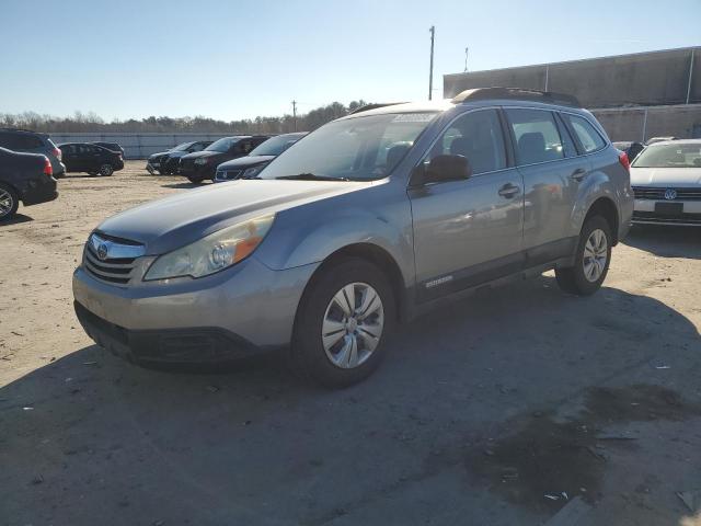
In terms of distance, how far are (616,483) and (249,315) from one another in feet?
6.54

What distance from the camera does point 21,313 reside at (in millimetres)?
5148

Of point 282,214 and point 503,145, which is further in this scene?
point 503,145

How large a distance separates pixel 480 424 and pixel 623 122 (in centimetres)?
4017

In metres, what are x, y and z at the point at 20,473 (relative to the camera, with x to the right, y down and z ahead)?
(-1.61, 1.03, 2.77)

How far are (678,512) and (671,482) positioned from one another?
0.75 feet

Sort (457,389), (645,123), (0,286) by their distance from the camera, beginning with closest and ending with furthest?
(457,389), (0,286), (645,123)

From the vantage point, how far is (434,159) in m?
3.83

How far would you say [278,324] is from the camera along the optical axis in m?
3.18

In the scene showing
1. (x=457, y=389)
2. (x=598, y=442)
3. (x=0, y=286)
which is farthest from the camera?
(x=0, y=286)

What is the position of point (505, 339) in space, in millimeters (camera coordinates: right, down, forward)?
(1240, 609, 4535)

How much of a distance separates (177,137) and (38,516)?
52.1 meters

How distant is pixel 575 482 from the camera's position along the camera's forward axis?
2670mm

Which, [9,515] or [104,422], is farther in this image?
[104,422]

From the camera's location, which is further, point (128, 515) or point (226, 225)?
point (226, 225)

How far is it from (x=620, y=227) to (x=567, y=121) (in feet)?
4.29

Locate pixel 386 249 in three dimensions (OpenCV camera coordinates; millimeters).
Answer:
(229, -88, 3652)

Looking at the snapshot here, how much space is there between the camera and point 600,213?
18.7 ft

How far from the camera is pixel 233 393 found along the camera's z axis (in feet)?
11.8

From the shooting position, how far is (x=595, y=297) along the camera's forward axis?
5.68m

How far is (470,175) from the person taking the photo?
400cm

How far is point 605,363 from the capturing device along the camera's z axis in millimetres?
4059

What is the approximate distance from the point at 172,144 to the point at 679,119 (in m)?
39.3
